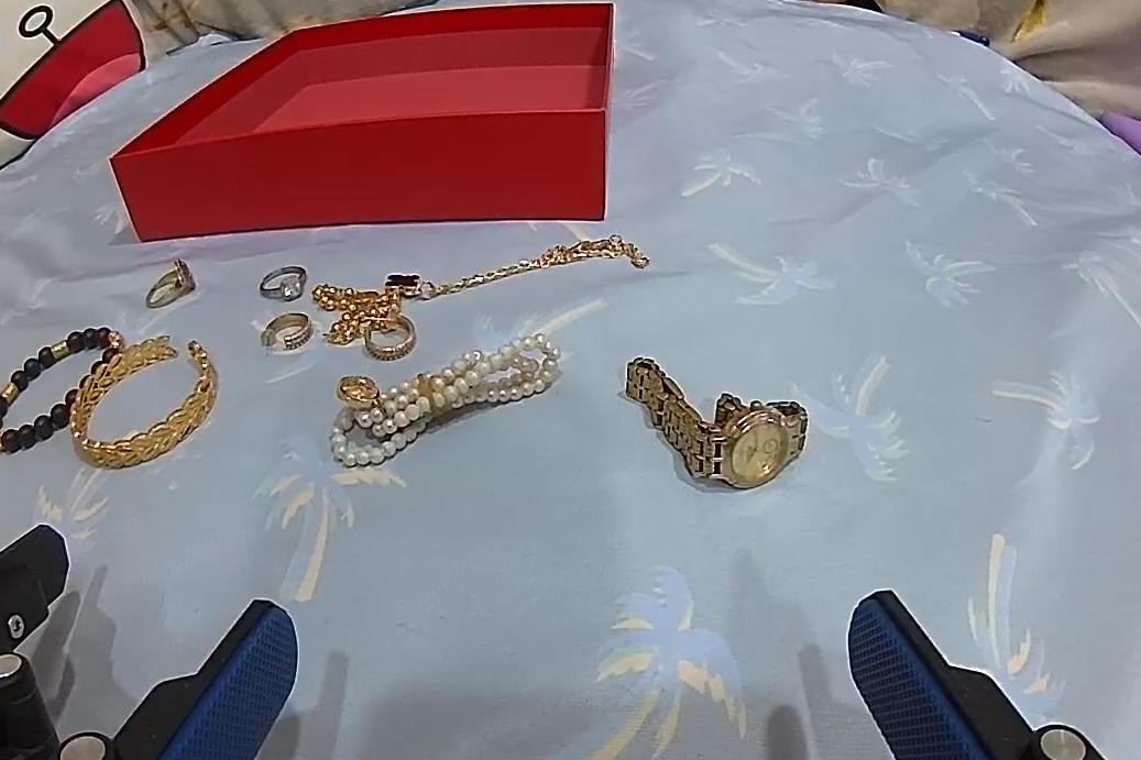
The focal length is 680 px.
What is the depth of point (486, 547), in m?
0.163
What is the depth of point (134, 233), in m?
0.300
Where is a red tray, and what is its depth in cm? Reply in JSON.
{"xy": [435, 87], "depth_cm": 41.8}
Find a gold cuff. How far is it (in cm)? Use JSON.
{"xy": [160, 439], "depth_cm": 18.6}
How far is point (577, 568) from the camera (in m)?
0.159
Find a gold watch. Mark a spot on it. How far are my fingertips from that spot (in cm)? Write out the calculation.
Where the fingertips would meet: pixel (582, 605), depth ≈ 12.9 cm
Gold watch: pixel (746, 444), depth ≈ 17.0 cm
Forward = object depth - fingertip depth = 17.0 - 12.9 = 4.1 cm
Right of the fingertips ≈ 4.2 cm
Down from the fingertips ≈ -3.0 cm
Total distance = sqrt(forward^2 + right^2 + down^2) = sqrt(4.1^2 + 4.2^2 + (-3.0)^2) = 6.6 cm
